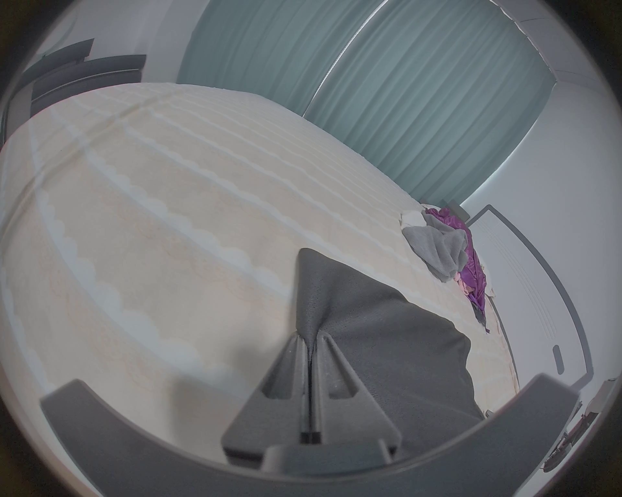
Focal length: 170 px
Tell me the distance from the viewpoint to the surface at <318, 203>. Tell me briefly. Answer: It's 24.6 centimeters away.
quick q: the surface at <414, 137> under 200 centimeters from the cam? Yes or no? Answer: Yes.
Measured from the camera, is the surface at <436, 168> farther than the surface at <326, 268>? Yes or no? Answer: Yes.
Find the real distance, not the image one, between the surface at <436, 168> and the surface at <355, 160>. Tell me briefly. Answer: Around 106.0 centimeters.
